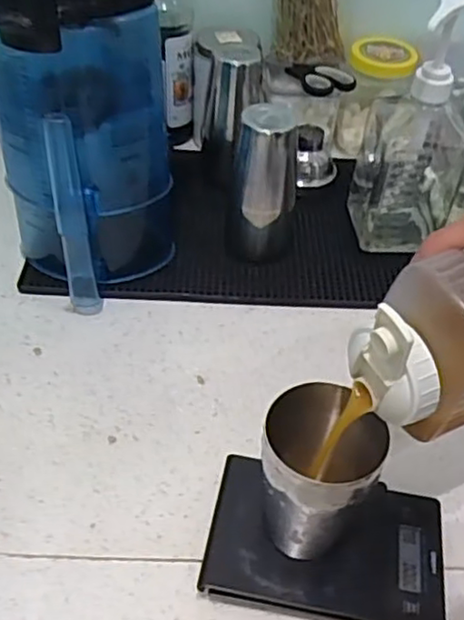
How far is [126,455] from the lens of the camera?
0.59 metres

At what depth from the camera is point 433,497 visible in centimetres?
57.3

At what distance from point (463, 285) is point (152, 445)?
33.5 centimetres

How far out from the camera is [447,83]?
0.68m

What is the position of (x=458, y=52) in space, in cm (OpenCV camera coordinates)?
(30.1, -34.0, 88.9)

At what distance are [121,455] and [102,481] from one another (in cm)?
2.9

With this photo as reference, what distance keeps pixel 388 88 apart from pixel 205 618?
693mm

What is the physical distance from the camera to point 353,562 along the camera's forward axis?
50.6cm

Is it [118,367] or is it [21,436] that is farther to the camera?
[118,367]

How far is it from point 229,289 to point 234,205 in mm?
144

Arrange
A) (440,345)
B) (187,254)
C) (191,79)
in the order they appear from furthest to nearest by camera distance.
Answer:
1. (191,79)
2. (187,254)
3. (440,345)

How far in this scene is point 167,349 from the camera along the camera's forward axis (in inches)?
26.79

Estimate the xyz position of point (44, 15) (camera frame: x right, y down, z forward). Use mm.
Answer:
(-146, -229, 530)

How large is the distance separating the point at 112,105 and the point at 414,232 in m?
0.37

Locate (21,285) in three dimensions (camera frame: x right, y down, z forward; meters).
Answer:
(-0.229, -0.025, 0.721)

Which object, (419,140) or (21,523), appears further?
(419,140)

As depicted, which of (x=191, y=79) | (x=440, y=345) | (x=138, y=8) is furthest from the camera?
(x=191, y=79)

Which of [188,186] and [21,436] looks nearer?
[21,436]

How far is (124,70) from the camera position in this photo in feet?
1.99

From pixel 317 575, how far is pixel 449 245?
0.27 m

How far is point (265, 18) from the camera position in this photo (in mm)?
1175

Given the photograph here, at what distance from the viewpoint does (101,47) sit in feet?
1.91

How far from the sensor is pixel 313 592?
0.48 meters
